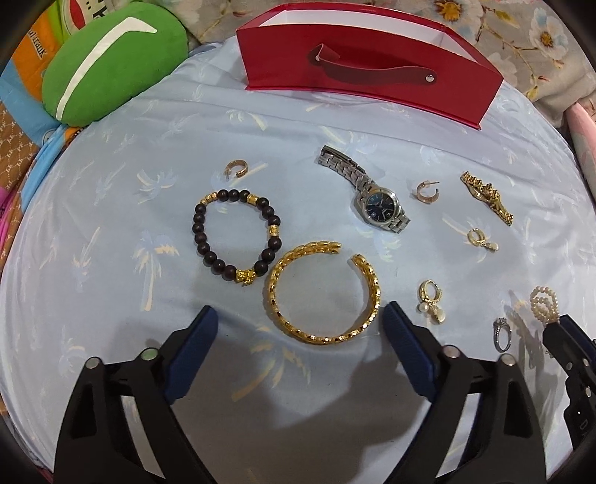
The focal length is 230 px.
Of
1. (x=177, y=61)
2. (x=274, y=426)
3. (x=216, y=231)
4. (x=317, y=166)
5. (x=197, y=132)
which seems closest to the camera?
(x=274, y=426)

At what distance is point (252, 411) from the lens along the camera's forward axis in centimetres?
9.2

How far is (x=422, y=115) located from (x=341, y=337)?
0.850 ft

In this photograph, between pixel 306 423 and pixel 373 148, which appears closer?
pixel 306 423

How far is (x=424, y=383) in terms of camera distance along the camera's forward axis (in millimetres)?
60

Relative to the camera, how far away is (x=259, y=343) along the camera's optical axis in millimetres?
110

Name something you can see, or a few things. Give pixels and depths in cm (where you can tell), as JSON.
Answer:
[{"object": "gold bangle", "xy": [324, 293]}, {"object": "gold watch band", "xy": [488, 197]}, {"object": "red box", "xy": [368, 66], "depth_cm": 19.2}, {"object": "black bead bracelet", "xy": [238, 235]}, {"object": "silver watch", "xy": [373, 197], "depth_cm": 13.5}, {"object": "green cushion", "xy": [107, 59]}]

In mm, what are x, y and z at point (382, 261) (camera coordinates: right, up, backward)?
(50, -12, -129)

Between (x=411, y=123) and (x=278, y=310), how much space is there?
22.8 cm

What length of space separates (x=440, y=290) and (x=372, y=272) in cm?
4.7

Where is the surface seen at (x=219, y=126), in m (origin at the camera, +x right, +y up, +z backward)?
(-0.076, 0.113, -0.196)

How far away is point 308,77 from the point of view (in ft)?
0.729

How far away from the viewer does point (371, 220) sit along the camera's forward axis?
0.459 feet

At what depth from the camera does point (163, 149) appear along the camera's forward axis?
191mm

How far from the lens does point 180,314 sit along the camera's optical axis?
0.117 m

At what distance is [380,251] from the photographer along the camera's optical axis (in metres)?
0.133

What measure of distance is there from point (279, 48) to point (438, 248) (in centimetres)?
25.8
